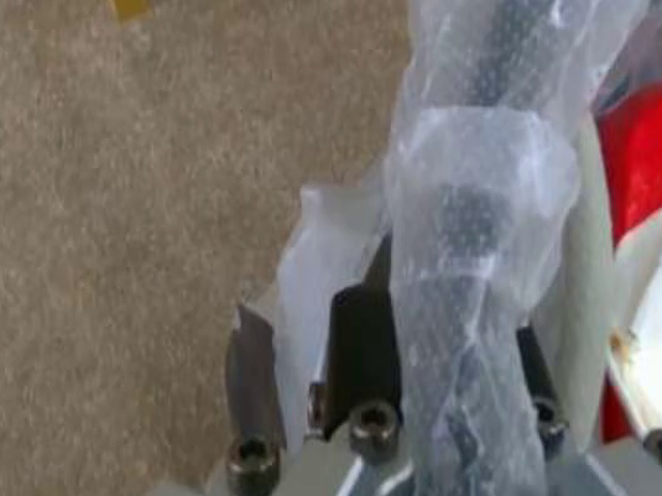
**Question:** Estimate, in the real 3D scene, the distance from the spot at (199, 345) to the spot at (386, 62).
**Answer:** 0.213 m

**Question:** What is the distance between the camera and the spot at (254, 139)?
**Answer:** 0.427 m

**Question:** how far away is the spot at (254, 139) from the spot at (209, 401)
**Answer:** 0.142 m

